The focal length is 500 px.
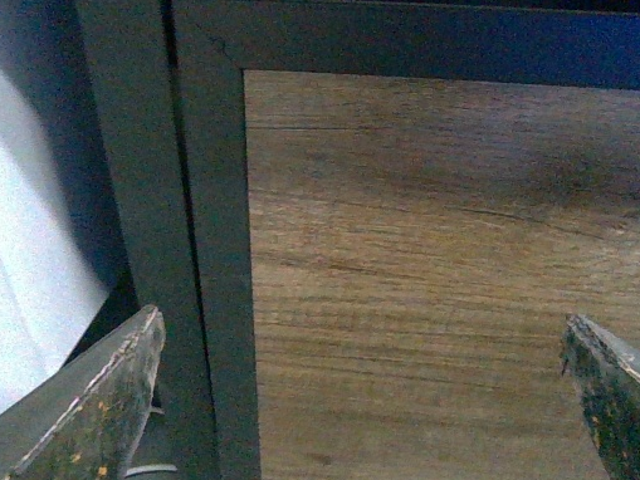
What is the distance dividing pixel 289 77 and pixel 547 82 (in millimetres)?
113

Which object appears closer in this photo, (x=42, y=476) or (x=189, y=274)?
(x=42, y=476)

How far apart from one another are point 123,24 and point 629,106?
0.754 feet

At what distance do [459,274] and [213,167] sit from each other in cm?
14.7

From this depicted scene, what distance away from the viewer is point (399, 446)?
1.218ft

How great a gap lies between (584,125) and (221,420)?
29.8cm

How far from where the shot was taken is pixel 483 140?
0.239 metres

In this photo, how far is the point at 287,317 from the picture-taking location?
0.309 meters

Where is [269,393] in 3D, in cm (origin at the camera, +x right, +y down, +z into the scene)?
(-3.5, 10.6, 34.8)

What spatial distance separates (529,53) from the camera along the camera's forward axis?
0.679ft

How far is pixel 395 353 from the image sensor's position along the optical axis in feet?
1.053

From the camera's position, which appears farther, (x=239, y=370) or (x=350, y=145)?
(x=239, y=370)

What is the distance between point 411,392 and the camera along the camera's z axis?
33.9 cm

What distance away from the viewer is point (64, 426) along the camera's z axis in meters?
0.069

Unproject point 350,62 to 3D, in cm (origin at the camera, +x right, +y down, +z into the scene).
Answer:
(1.3, -7.6, 21.2)

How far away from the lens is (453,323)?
0.304m

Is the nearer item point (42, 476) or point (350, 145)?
point (42, 476)

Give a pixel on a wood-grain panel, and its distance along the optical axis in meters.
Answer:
[457,293], 0.291 meters
